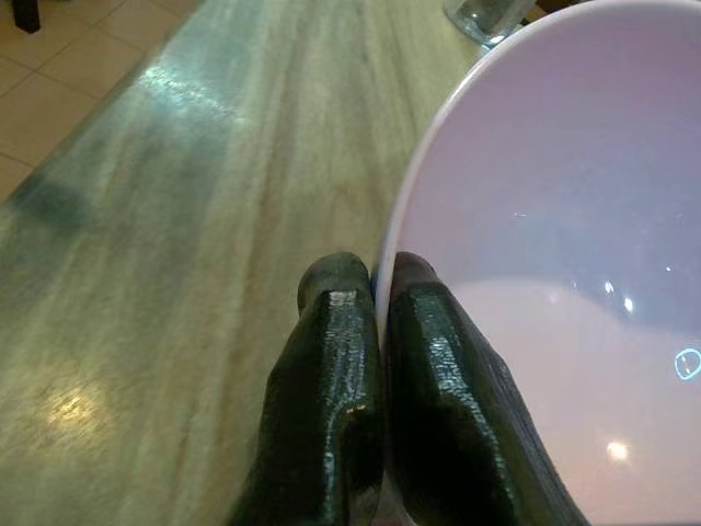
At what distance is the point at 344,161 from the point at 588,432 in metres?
0.14

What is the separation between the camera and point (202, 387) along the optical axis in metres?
0.12

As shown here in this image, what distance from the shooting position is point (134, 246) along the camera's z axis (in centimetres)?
13.8

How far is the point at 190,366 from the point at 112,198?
63mm

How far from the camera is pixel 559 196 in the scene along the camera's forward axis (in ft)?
0.42

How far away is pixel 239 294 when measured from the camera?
0.473 ft

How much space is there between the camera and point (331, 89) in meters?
0.24

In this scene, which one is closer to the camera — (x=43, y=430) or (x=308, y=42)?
(x=43, y=430)

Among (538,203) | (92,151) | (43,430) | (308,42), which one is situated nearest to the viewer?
(43,430)

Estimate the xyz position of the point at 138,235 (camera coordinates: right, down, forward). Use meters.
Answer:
(-0.068, -0.007, 0.141)

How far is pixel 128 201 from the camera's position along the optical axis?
0.479 feet

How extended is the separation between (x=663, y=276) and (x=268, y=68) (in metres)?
0.20

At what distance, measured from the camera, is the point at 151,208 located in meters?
0.15

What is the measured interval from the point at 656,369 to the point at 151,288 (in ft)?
0.53

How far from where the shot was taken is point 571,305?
0.14 metres

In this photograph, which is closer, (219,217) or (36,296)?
(36,296)

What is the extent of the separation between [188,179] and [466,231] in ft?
0.34

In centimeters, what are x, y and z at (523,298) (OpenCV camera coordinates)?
(5.1, 1.3, 13.0)

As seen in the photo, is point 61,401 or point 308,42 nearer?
point 61,401

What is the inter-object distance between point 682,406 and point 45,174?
214mm

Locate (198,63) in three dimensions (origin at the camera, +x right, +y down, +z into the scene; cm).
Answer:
(-7.1, -9.0, 20.5)

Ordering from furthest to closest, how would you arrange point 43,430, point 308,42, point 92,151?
point 308,42
point 92,151
point 43,430

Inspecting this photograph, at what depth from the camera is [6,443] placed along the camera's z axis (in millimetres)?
98
